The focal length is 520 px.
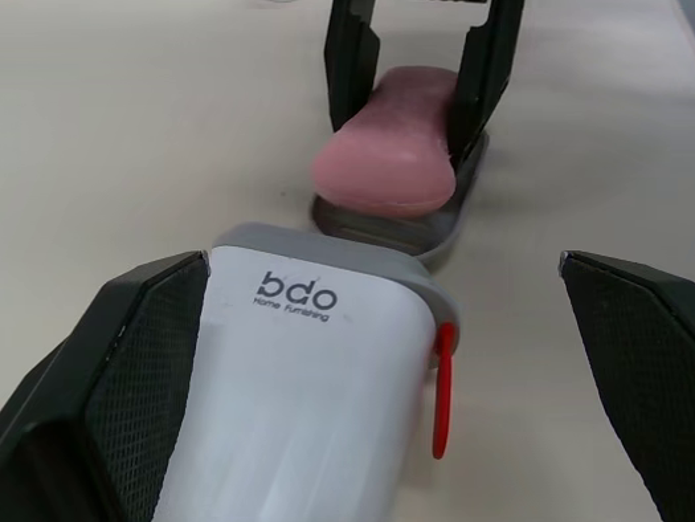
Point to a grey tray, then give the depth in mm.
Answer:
(425, 224), 180 mm

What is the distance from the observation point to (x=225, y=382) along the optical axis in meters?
0.11

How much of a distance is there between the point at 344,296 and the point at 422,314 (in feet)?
0.06

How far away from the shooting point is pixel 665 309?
0.07m

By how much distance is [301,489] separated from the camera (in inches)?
3.83

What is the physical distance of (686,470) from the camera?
0.07 meters

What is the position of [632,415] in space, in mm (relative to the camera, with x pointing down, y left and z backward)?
(24, -44, -82)

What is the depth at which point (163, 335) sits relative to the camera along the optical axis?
8.0 centimetres

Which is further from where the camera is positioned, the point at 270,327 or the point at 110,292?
the point at 270,327

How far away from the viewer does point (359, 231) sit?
0.590ft

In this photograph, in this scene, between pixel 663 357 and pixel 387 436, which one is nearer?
pixel 663 357

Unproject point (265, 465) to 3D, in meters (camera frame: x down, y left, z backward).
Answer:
(0.038, 0.015, -0.099)

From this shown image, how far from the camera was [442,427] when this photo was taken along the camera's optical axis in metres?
0.12

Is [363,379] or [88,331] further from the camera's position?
[363,379]

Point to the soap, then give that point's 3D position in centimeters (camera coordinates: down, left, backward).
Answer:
[395,143], at (-3.7, -1.5, -16.3)

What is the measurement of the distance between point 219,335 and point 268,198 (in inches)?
3.35

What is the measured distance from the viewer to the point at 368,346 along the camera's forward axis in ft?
0.38

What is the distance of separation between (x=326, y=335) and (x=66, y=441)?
65mm

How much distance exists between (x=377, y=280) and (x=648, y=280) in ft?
0.20
